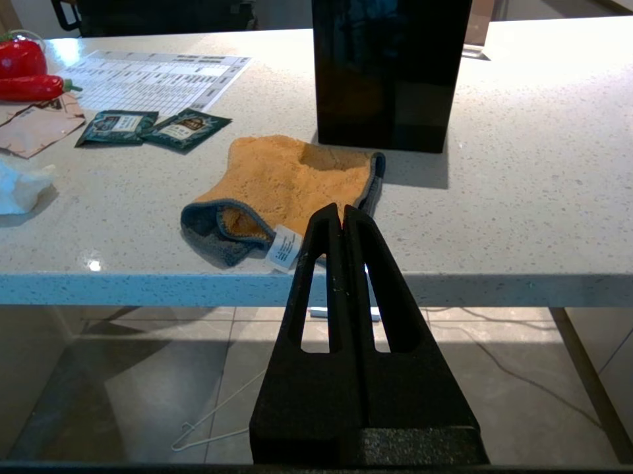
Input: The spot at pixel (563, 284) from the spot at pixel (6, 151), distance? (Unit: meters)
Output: 0.578 m
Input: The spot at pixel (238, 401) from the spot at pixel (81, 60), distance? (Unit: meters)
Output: 0.965 m
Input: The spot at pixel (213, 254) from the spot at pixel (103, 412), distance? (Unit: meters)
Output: 1.168 m
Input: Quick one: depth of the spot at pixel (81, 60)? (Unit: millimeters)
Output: 694 mm
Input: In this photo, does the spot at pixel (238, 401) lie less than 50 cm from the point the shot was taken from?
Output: No
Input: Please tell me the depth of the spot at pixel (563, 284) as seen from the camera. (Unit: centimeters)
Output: 33.4 cm
